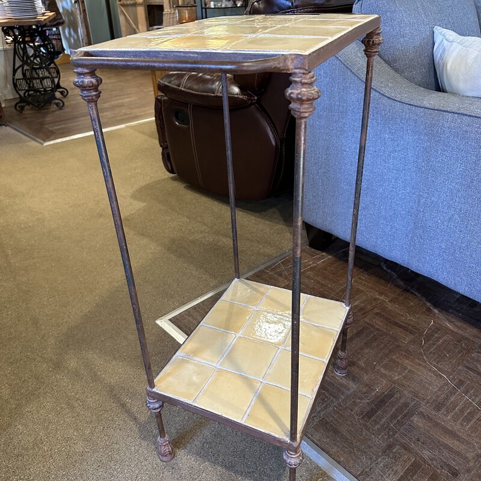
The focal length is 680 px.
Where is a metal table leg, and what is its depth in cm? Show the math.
Position in the image: (91, 100)
Endpoints: (85, 70), (166, 458)
Size in pixels = √((166 − 85)² + (458 − 70)²) = 396 px
Actual size ≈ 66.8 cm
Distance from the camera = focal length × actual size / size in pixels = 680 × 66.8 / 396 = 114.7 cm
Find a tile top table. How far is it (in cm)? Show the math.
Position in the image: (239, 42)
Endpoints: (78, 54), (379, 25)
Size in pixels = √((379 − 78)² + (54 − 25)²) = 302 px
Actual size ≈ 46.9 cm
Distance from the camera = focal length × actual size / size in pixels = 680 × 46.9 / 302 = 105.6 cm
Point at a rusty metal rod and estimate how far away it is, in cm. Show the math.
Position in the image: (297, 269)
Endpoints: (294, 442), (299, 118)
Size in pixels = √((299 − 294)² + (442 − 118)²) = 324 px
Actual size ≈ 48.7 cm
Distance from the camera = focal length × actual size / size in pixels = 680 × 48.7 / 324 = 102.2 cm
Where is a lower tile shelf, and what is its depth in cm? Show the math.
Position in the image: (253, 358)
Endpoints: (159, 396), (347, 313)
Size in pixels = √((347 − 159)² + (396 − 313)²) = 206 px
Actual size ≈ 42.5 cm
Distance from the camera = focal length × actual size / size in pixels = 680 × 42.5 / 206 = 140.3 cm
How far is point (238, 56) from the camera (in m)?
0.97
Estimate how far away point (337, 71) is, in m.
1.75
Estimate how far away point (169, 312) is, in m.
1.86
